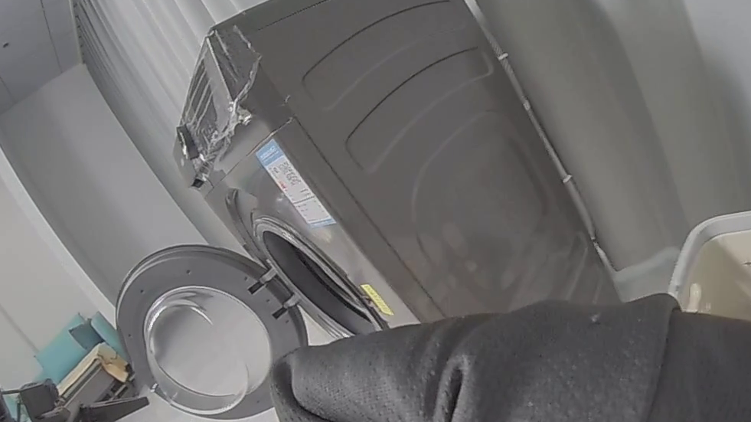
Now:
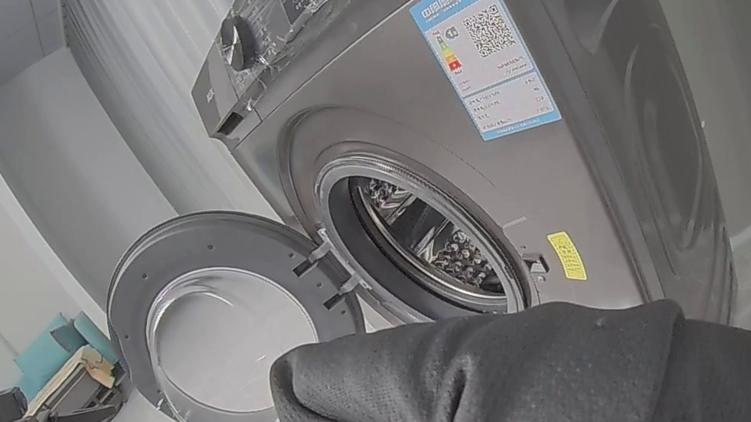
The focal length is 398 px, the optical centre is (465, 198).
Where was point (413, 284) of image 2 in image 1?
[339, 302]
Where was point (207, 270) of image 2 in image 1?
[188, 288]
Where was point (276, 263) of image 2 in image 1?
[236, 284]
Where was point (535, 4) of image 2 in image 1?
[312, 157]
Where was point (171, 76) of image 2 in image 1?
[175, 102]
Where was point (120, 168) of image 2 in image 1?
[134, 178]
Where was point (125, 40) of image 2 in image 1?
[134, 66]
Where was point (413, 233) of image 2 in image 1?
hidden
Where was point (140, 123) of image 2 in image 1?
[151, 138]
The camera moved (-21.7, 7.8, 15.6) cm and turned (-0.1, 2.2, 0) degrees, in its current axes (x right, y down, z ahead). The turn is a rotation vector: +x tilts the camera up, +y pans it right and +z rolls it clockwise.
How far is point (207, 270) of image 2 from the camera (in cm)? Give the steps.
Match in image 1: (188, 288)
Lens distortion: too large to triangulate
Depth by eye ≈ 55.6 cm
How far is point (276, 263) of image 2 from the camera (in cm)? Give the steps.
Match in image 1: (236, 284)
Lens distortion: too large to triangulate
Depth by eye ≈ 58.8 cm
